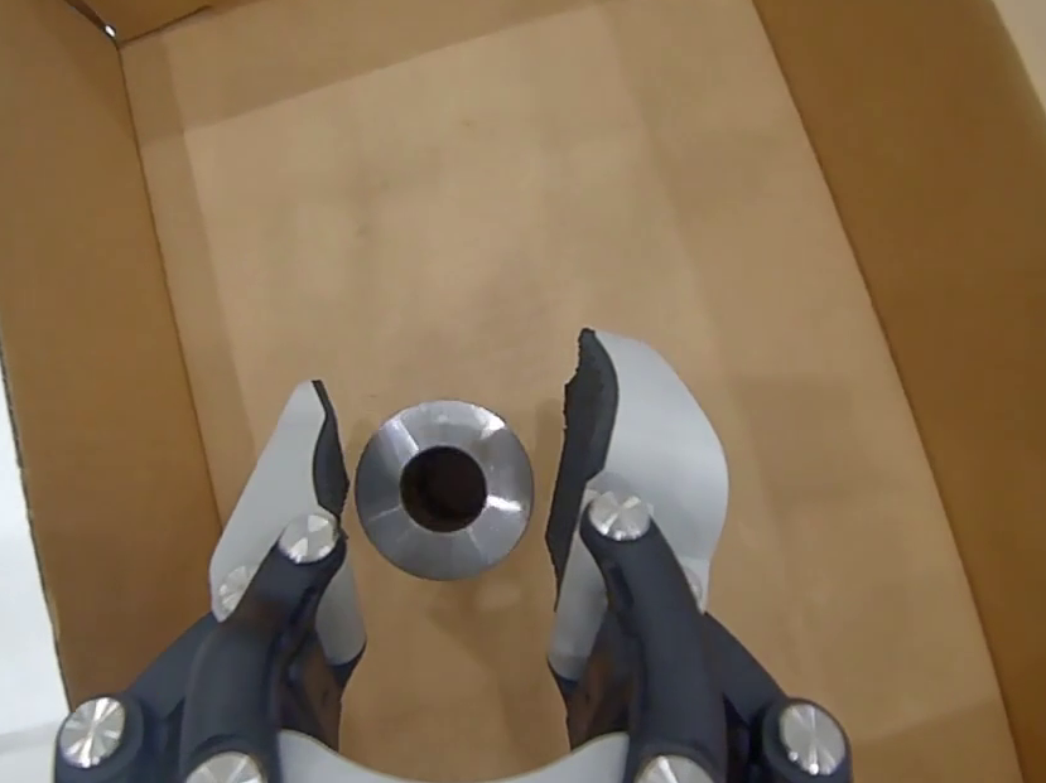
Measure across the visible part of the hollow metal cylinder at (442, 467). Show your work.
True span ≈ 3.7 cm
Edges: (437, 401), (451, 579)
Apparent span = √((451 - 437)² + (579 - 401)²) = 179 px
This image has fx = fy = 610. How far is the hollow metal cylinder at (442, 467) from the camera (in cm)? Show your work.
Distance = focal length × true span / apparent span = 610 × 3.7 / 179 = 12.6 cm
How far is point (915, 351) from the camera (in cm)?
15.7
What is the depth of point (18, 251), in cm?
13.5
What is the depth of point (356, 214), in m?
0.187
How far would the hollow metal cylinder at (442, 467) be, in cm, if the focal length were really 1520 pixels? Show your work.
Distance = focal length × true span / apparent span = 1520 × 3.7 / 179 = 31.4 cm
